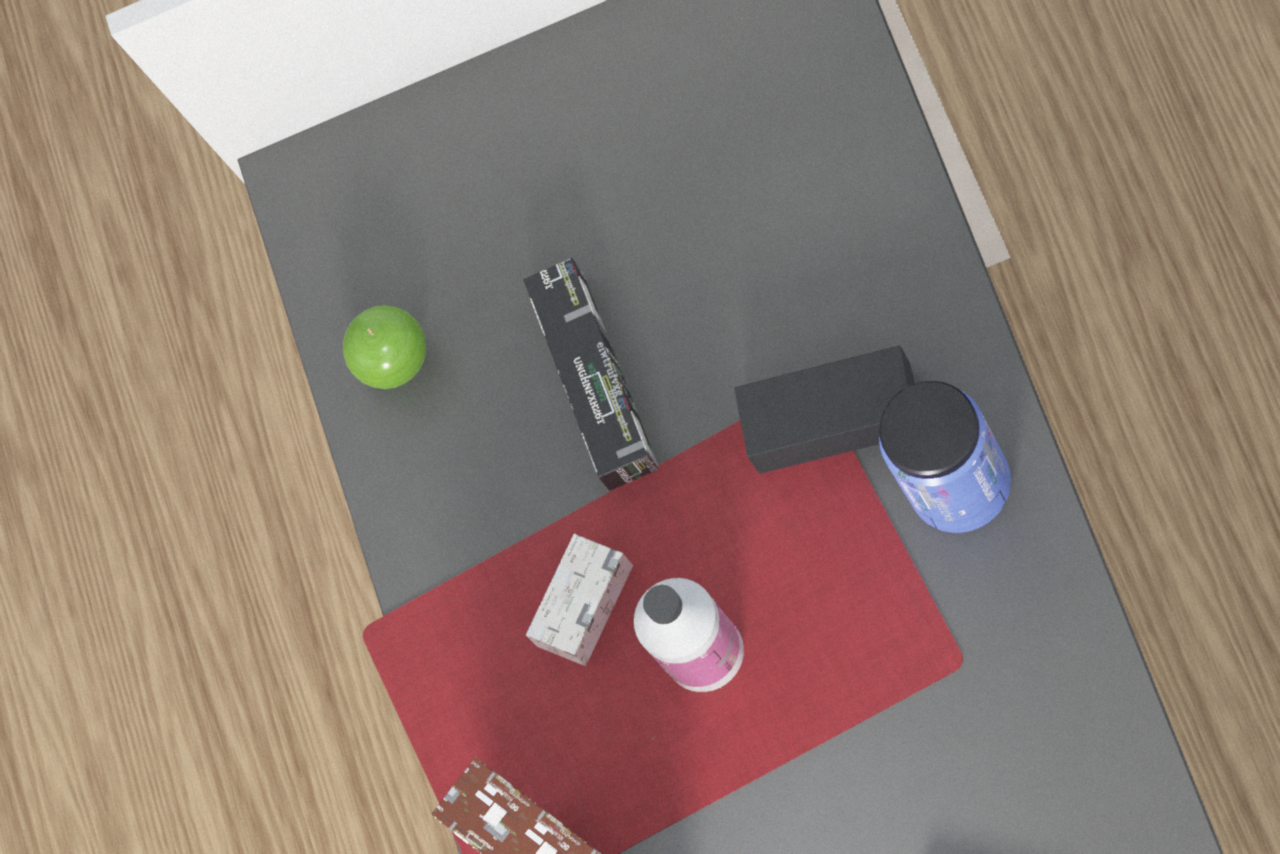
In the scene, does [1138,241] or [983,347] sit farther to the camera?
[1138,241]

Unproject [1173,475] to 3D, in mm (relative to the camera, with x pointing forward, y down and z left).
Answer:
(4166, 52, -569)

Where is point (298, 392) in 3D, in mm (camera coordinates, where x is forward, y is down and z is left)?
(4462, -39, 390)

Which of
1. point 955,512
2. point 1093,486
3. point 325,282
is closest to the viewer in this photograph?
point 955,512

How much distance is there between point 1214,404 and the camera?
418.0 centimetres

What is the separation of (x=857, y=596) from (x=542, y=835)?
1.238 feet

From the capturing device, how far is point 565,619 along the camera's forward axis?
3.288m

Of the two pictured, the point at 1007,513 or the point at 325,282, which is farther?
the point at 325,282

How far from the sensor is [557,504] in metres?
3.367

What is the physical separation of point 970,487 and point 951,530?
0.091 metres

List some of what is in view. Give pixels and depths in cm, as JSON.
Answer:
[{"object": "bottle", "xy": [688, 634], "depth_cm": 317.0}, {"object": "jar", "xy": [944, 456], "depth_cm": 313.0}]

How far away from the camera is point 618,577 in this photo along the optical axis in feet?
10.848

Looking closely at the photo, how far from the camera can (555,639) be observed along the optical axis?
3.285m

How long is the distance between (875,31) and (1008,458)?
16.56 inches

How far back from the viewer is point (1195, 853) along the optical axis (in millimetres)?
3127

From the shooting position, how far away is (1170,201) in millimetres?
4269

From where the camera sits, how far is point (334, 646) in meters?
4.347

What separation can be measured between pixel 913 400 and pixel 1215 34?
1307 millimetres
